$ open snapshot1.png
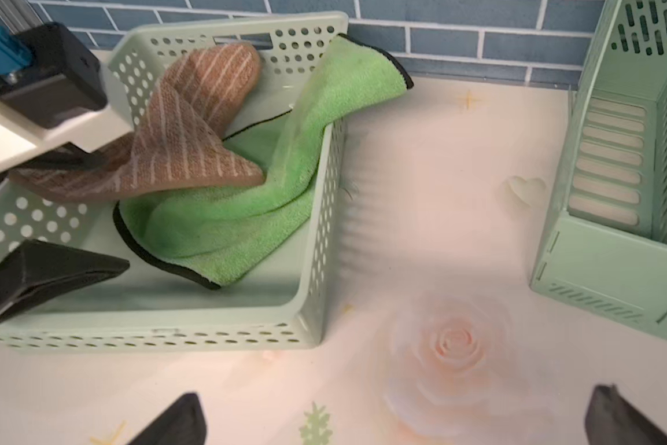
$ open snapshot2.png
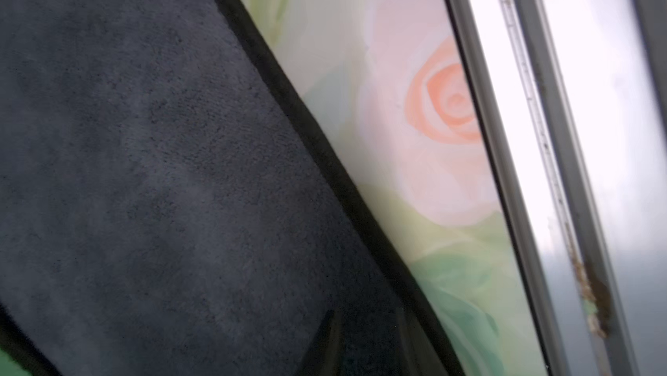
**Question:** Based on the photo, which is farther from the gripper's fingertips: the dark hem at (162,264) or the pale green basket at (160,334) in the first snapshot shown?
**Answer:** The dark hem.

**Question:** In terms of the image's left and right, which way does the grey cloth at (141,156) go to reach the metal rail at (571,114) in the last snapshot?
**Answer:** Right.

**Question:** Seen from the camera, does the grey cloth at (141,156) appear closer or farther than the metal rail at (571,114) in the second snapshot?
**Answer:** Farther.

